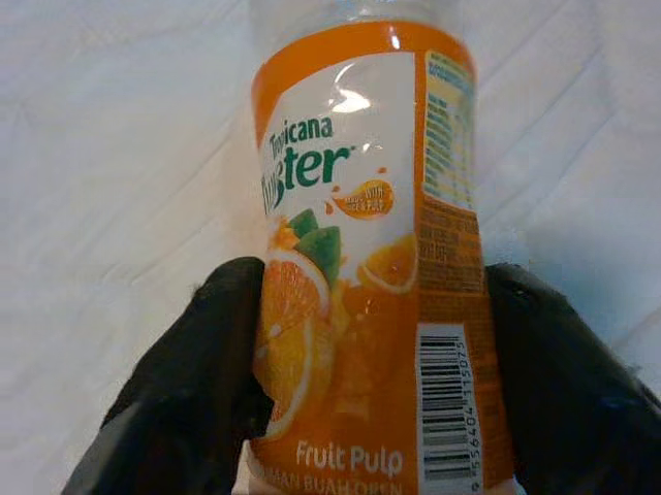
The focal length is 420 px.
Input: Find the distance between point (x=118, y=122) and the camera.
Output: Around 0.164 m.
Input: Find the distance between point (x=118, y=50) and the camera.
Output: Around 0.175 m.
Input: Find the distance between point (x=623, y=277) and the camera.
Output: Around 0.107 m.
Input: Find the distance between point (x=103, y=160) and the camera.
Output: Around 0.161 m.
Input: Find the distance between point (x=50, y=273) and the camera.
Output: Around 0.155 m.
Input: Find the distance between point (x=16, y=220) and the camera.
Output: Around 0.170 m.
